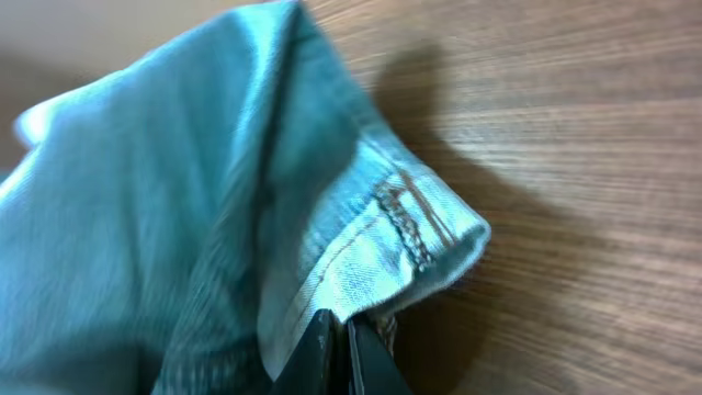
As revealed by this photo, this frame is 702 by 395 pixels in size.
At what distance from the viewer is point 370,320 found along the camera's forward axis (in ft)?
0.278

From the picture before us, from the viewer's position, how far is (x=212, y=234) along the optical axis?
0.122 metres

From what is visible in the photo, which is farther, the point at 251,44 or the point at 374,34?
the point at 374,34

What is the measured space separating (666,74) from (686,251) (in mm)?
49

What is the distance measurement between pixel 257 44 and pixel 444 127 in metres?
0.077

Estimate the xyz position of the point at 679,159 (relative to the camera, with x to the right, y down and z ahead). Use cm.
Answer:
(8.8, -1.0, 9.3)

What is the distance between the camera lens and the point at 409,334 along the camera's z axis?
137 mm

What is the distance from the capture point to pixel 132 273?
0.119 m

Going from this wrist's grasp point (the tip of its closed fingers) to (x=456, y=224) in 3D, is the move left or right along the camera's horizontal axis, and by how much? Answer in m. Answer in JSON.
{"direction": "right", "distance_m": 0.034}

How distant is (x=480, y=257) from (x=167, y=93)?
12.4 cm

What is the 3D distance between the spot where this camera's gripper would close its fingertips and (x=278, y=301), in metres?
0.034

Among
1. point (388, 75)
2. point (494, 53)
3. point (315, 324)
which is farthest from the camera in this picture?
point (388, 75)

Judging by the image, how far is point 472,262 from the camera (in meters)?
0.125

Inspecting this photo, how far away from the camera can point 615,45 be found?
4.22 inches

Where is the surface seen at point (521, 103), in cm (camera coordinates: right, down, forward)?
(6.0, -3.2, 12.3)

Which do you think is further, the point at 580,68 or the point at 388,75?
the point at 388,75

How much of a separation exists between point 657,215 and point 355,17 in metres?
0.158

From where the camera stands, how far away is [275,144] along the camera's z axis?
0.128 m

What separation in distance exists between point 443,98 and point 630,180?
7.0 cm

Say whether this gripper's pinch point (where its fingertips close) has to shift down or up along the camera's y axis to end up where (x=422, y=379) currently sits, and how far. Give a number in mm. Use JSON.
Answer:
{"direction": "down", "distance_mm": 33}

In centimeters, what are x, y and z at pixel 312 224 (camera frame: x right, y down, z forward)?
(-1.2, 1.0, 12.3)

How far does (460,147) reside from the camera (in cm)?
13.6

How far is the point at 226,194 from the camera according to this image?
4.86 inches

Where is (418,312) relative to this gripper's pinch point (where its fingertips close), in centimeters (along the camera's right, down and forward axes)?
(2.7, 0.9, 4.1)

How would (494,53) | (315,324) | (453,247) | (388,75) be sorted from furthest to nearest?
(388,75)
(494,53)
(453,247)
(315,324)

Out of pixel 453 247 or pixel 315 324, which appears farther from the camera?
pixel 453 247

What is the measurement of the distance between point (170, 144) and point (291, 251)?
57mm
